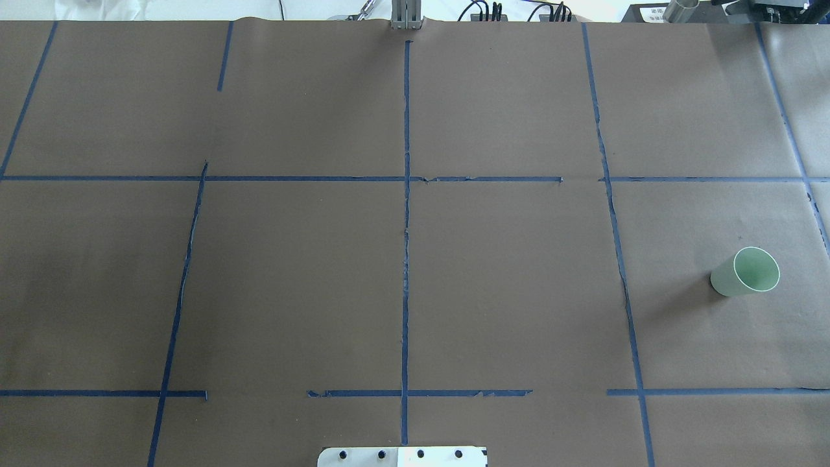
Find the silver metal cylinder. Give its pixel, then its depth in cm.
(676, 11), 107.7 cm
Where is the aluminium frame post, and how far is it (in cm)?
(406, 14), 99.0 cm
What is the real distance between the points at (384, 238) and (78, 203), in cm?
59.6
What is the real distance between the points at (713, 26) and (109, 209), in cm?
136.2
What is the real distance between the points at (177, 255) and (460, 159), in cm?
57.1
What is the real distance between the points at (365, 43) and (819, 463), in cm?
115.0
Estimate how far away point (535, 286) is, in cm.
82.3
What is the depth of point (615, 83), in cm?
98.2
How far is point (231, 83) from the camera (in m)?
0.97
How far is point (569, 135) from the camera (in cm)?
93.9
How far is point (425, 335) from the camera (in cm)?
79.1
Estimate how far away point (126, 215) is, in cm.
86.0
